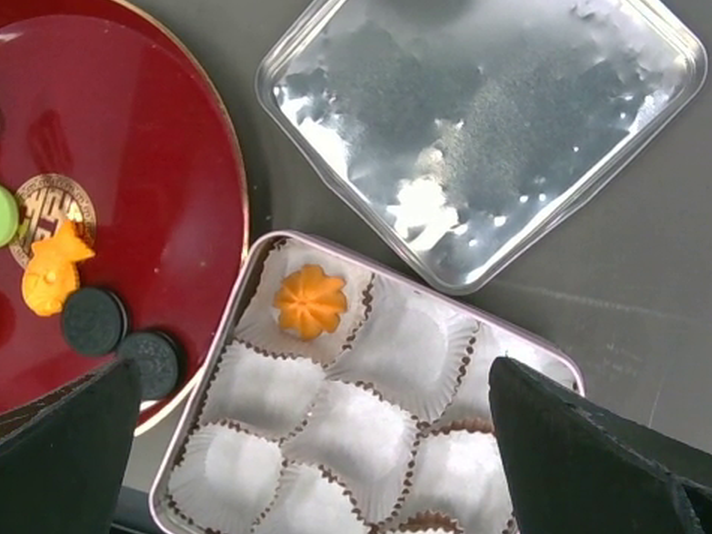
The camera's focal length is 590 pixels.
Query: In gripper-forward terms, how far away is the red plate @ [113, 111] from the tips? (Unit: inches)
Result: ~10.0 inches
Query: Which way is the lid @ [480, 71] from the fingertips, left or right, and how far? (Unit: inches)
Result: 3.5 inches right
Query: What left-right shift would put the TCP in line with the red plate? (Unit: inches)
Result: 5.3 inches left
Query: How far ahead of your fingertips is the lid @ [480, 71], counting only the way the gripper faces? (Unit: inches)
Result: ~8.8 inches
